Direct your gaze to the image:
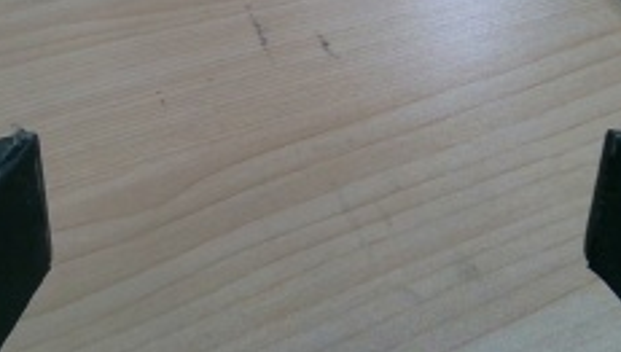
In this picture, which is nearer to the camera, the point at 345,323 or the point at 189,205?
the point at 345,323

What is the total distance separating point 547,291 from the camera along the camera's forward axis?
149 millimetres

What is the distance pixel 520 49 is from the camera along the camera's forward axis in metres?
0.206

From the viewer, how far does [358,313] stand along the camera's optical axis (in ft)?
0.484

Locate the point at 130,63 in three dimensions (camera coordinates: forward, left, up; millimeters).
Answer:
(214, 69, 43)

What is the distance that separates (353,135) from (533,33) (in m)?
0.081

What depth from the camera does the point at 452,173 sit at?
0.568 feet

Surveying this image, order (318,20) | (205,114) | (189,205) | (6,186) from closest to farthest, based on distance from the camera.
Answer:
(6,186)
(189,205)
(205,114)
(318,20)

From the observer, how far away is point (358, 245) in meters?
0.159

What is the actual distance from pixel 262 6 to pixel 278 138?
0.074 m

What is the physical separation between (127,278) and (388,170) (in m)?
0.080

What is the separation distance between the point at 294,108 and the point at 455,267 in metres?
0.073

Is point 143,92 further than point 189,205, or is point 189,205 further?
point 143,92

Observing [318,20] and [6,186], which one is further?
[318,20]

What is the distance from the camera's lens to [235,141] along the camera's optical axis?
185mm

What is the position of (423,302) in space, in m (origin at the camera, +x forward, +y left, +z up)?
(0.149, -0.027, -0.030)

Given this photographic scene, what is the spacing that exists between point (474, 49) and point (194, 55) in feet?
0.332

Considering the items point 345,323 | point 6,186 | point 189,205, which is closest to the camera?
point 6,186

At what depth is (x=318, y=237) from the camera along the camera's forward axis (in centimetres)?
16.1

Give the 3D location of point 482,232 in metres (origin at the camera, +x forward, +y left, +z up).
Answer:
(0.160, -0.045, -0.014)

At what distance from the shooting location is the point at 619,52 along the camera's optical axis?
203 millimetres

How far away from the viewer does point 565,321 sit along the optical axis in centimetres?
14.5

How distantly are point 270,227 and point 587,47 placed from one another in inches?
5.01
